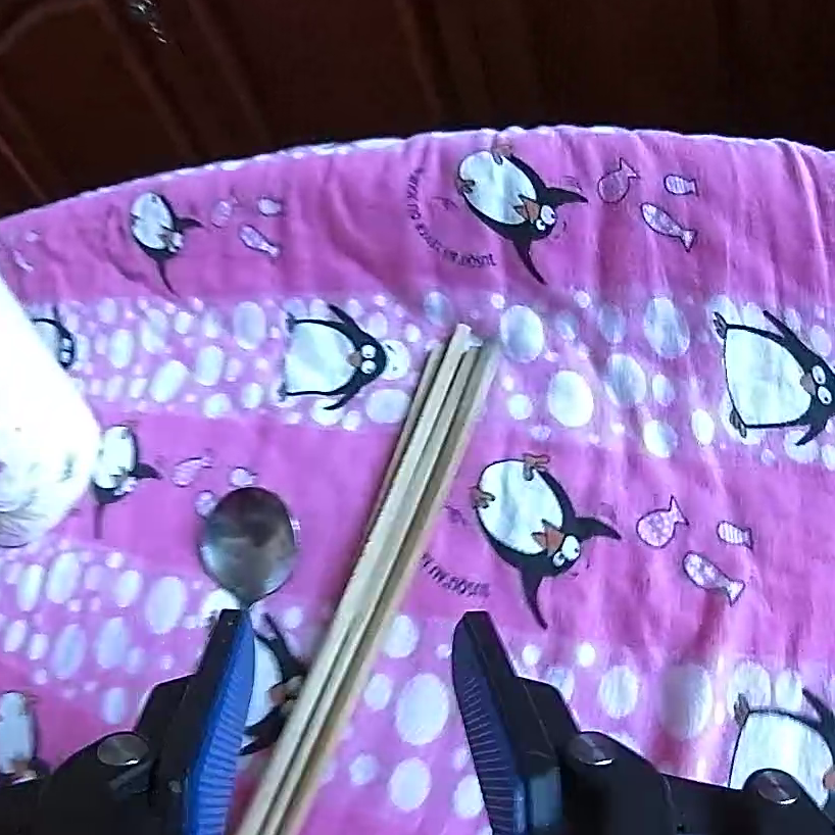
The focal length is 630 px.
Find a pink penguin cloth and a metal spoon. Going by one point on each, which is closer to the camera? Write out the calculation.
Pink penguin cloth: at (801, 494), depth ~ 17.8 cm
Metal spoon: at (251, 536), depth ~ 23.1 cm
Compare the depths: 17.8 < 23.1
Closer: pink penguin cloth
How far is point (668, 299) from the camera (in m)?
0.22
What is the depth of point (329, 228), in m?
0.28
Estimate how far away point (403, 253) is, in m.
0.27
